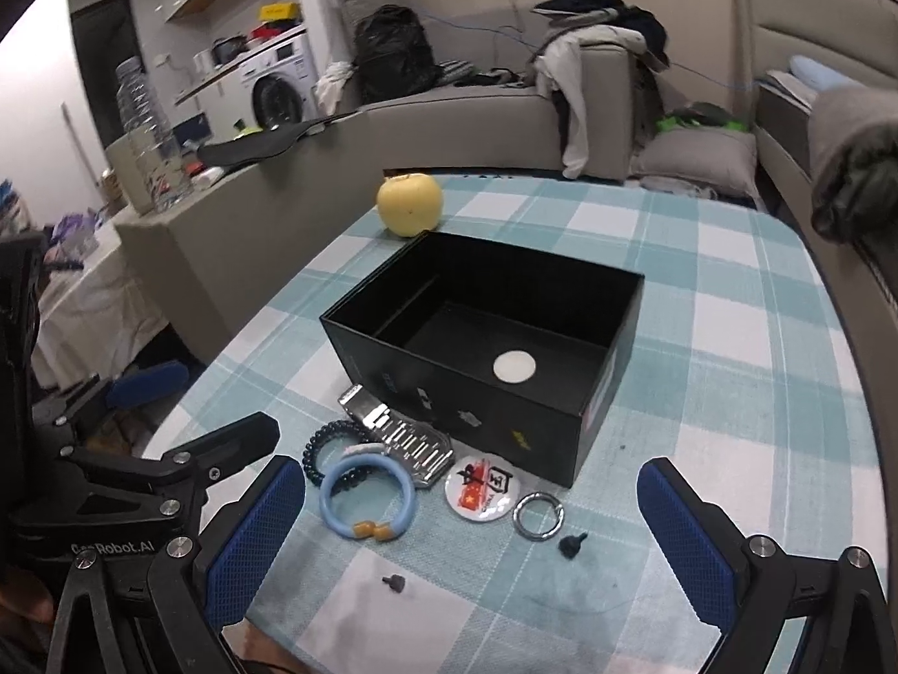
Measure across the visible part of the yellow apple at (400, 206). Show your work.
Actual size ~ 7.4 cm
Opposite edges: (377, 210), (443, 200)
Size in pixels = sqrt((443 - 377)**2 + (210 - 200)**2) = 67 px
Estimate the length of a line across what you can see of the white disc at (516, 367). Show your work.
Actual size ~ 3.1 cm
Opposite edges: (492, 367), (535, 367)
Size in pixels = 535 - 492 = 43 px
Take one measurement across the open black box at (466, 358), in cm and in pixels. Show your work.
Actual size ~ 13.3 cm
Opposite edges: (436, 426), (518, 245)
Size in pixels = sqrt((518 - 436)**2 + (426 - 245)**2) = 199 px
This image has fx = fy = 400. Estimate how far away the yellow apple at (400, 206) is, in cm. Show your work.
Depth = focal length * actual size / size in pixels = 400 * 7.4 / 67 = 44.2 cm
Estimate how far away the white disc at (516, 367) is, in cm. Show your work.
Depth = focal length * actual size / size in pixels = 400 * 3.1 / 43 = 28.8 cm
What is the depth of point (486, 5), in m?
1.367
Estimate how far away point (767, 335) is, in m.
0.267
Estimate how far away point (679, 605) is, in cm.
15.1
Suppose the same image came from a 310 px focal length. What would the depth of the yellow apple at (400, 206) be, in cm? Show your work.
Depth = focal length * actual size / size in pixels = 310 * 7.4 / 67 = 34.2 cm
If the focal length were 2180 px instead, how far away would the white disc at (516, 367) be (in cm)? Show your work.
Depth = focal length * actual size / size in pixels = 2180 * 3.1 / 43 = 157.2 cm
